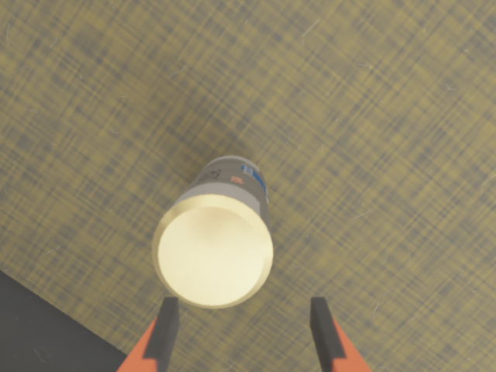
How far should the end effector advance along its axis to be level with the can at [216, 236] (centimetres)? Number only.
3.8
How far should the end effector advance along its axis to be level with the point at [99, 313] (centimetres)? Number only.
17.1
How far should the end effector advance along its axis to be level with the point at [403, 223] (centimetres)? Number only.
16.6
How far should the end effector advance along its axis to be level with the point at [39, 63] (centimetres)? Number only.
17.9
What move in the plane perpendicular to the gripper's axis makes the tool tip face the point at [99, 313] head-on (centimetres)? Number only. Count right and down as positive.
(-12.2, +11.1)
